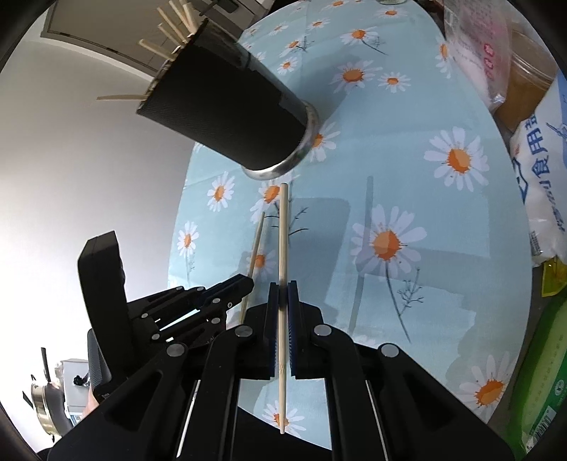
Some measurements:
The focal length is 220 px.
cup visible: True.
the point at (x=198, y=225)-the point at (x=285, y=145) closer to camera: The point at (x=285, y=145).
